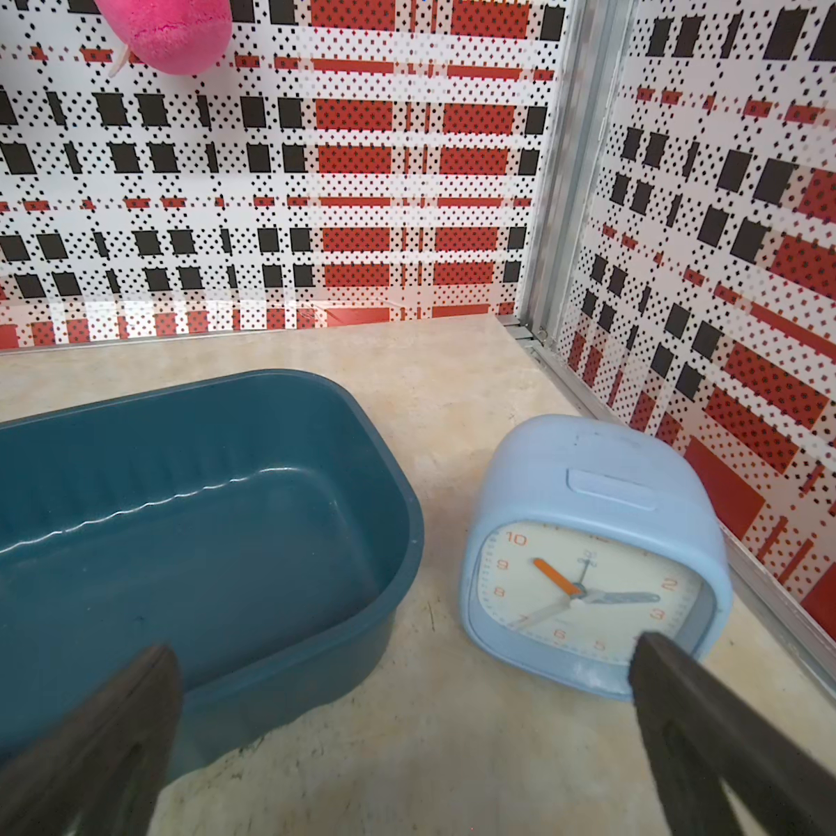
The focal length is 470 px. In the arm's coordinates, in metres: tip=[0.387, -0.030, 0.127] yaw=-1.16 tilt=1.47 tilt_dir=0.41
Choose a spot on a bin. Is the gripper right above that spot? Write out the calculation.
Bin: pixel (161, 447)
Spot straight below the gripper: below the picture
Offset right in the picture ≈ -0.127 m
Offset up in the picture ≈ 0.146 m
Picture right, in the arm's axes = (cos(yaw), sin(yaw)) = (cos(-1.16), sin(-1.16)) = (0.399, -0.917)
Picture up, in the arm's axes = (-sin(yaw), cos(yaw)) = (0.917, 0.399)
Move = offset right × picture right + offset up × picture up = -0.127 × (0.399, -0.917) + 0.146 × (0.917, 0.399) = (0.083, 0.175) m
Goal = tip + move = (0.387, -0.030) + (0.083, 0.175) = (0.470, 0.145) m
Distance to move = √(0.083² + 0.175²) = 0.194 m
Lined up (within 0.02 m)? 0.194 ≥ 0.02, so no
